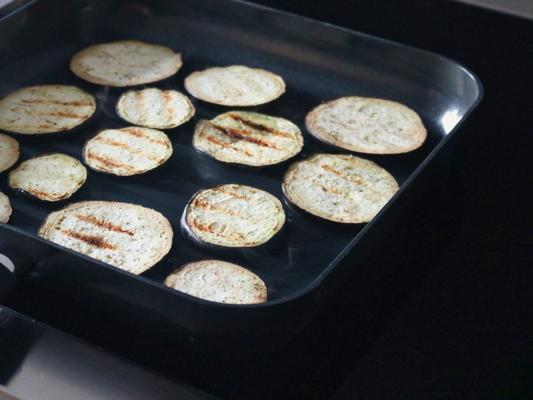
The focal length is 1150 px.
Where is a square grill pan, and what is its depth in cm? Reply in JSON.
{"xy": [173, 183], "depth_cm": 60.4}
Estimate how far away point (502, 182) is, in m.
0.61
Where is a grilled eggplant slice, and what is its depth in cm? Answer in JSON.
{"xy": [111, 232], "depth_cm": 56.5}
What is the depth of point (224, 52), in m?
0.71
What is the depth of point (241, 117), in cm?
65.5
